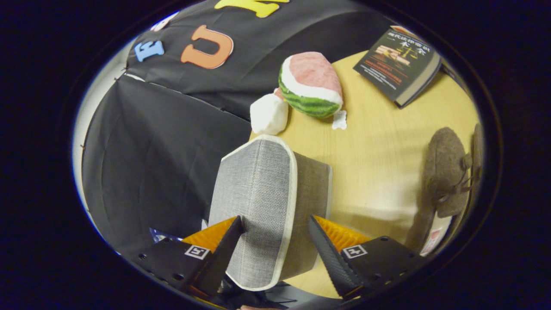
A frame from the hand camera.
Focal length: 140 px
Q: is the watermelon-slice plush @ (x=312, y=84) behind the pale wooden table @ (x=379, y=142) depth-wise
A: Yep.
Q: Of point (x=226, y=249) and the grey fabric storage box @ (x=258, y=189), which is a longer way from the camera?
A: grey fabric storage box @ (x=258, y=189)
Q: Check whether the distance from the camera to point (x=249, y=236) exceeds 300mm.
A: Nope.
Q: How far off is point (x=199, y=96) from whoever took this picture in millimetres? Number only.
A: 779
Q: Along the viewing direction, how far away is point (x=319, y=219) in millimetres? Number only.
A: 134
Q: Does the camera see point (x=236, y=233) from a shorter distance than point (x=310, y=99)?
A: Yep.
